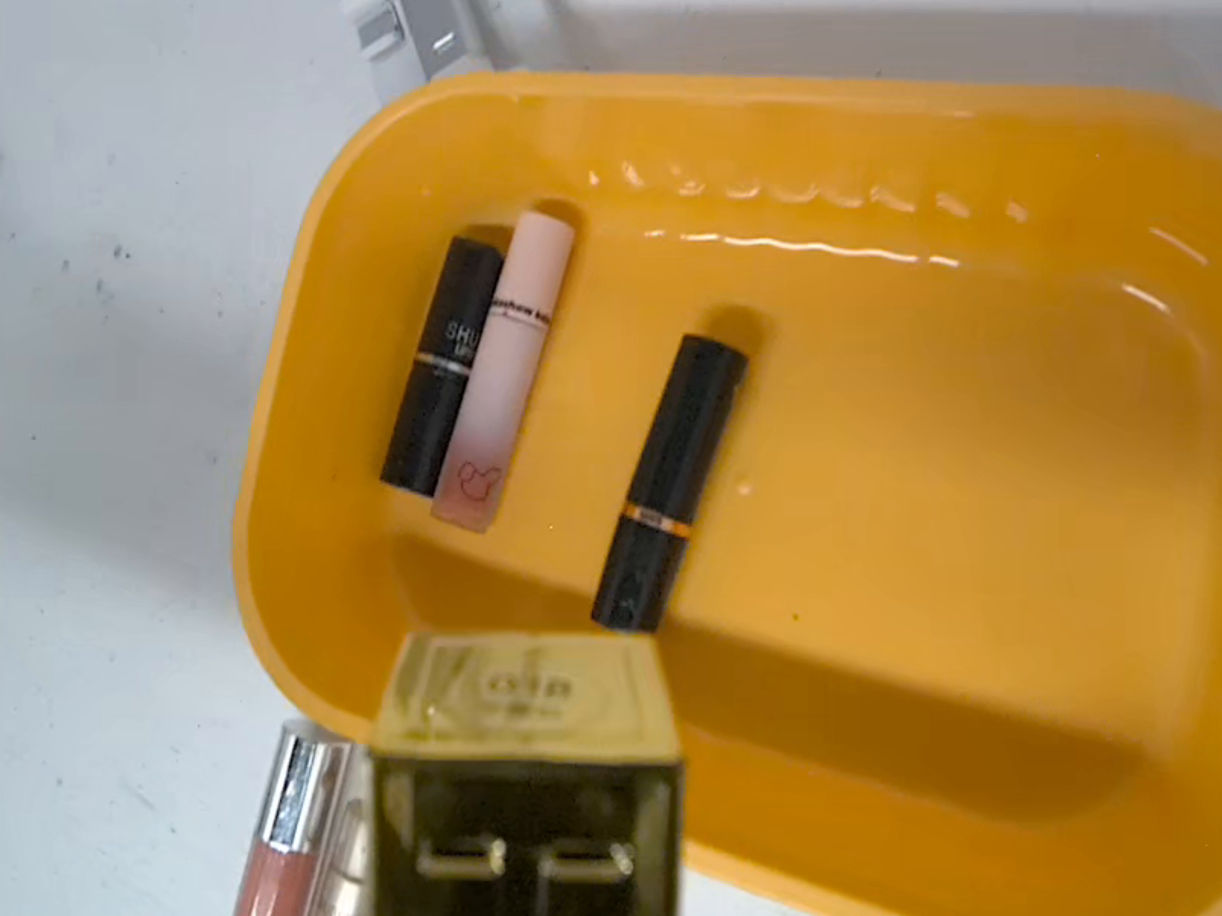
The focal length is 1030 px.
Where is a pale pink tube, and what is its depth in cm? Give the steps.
Position in the image: (477, 461)
Edge pixels: (459, 523), (549, 217)
Span in the image = sqrt((549 - 459)^2 + (523 - 217)^2) = 319 px
True span: about 8.9 cm
Distance = focal length * true span / span in the image = 1030 * 8.9 / 319 = 28.7 cm
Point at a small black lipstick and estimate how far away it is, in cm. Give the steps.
Position in the image: (477, 265)
Edge pixels: (405, 489), (478, 241)
Span in the image = sqrt((478 - 405)^2 + (489 - 241)^2) = 259 px
True span: about 7.4 cm
Distance = focal length * true span / span in the image = 1030 * 7.4 / 259 = 29.4 cm
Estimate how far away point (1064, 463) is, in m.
0.254
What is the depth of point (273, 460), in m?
0.283
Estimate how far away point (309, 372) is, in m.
0.290
